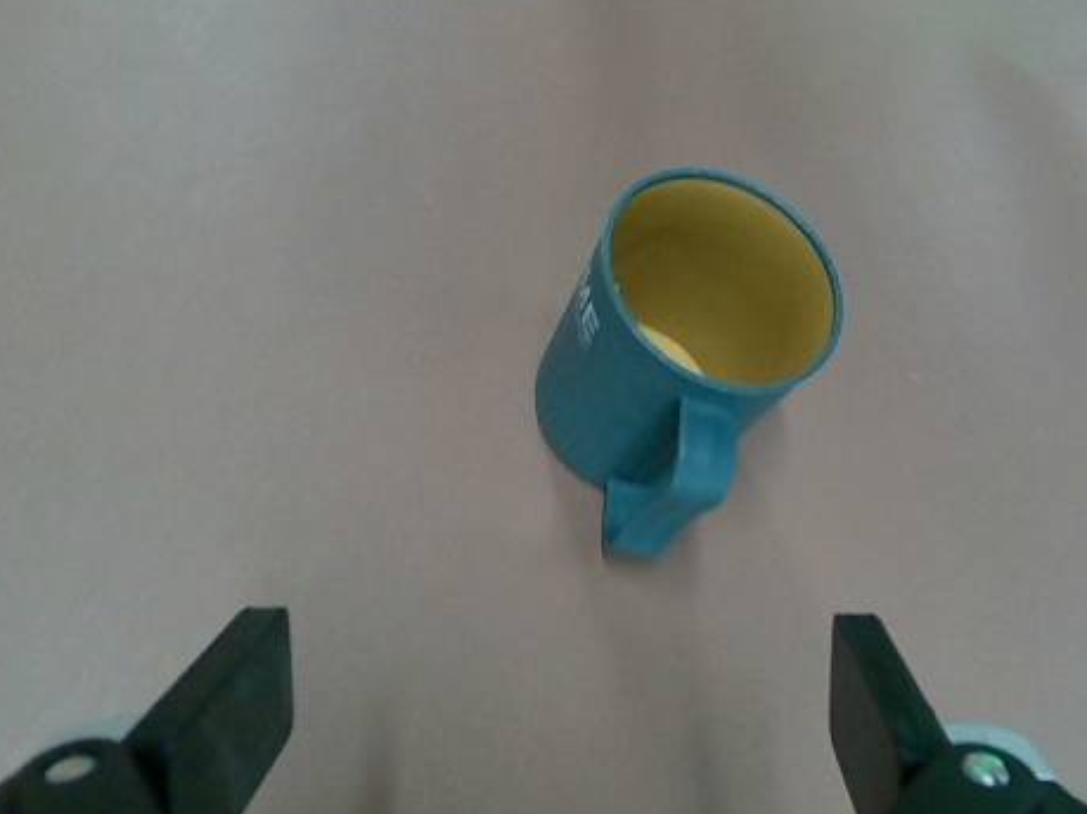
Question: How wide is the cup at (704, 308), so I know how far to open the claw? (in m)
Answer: approx. 0.066m

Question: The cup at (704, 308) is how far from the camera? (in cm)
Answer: approx. 34.1cm

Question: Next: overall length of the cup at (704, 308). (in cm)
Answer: approx. 11.6cm

